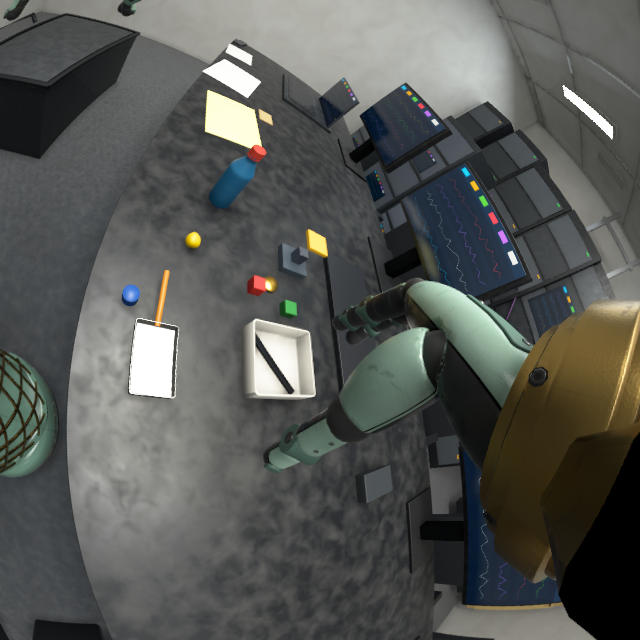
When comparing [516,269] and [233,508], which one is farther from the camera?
[516,269]

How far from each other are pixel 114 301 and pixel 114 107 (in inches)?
74.50

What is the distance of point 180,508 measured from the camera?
11.38 inches

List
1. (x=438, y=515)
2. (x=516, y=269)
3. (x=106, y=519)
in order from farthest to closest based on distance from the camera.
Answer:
(x=438, y=515) > (x=516, y=269) > (x=106, y=519)

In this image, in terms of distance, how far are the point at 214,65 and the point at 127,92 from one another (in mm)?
1234

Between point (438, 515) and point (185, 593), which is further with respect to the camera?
point (438, 515)

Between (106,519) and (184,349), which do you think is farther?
(184,349)

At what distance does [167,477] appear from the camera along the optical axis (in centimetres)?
29.8

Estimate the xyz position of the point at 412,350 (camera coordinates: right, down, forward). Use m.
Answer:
(0.026, 0.009, 0.074)

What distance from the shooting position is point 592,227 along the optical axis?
1.712 meters

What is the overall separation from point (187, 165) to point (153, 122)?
59.27 inches

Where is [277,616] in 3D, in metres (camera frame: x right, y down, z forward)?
(-0.078, 0.541, 0.280)

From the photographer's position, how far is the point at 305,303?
2.059ft

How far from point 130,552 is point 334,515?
397 mm

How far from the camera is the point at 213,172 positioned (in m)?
0.551

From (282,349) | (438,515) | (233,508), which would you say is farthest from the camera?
(438,515)

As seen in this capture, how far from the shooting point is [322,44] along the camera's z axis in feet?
6.281

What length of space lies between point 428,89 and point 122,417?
412.7 cm

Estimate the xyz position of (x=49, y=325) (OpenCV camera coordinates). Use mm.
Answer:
(-1029, 21, 674)

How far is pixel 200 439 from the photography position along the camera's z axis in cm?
35.7

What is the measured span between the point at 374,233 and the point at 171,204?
0.820 m

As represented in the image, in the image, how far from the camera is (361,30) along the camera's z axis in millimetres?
1740

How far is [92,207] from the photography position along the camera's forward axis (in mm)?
903
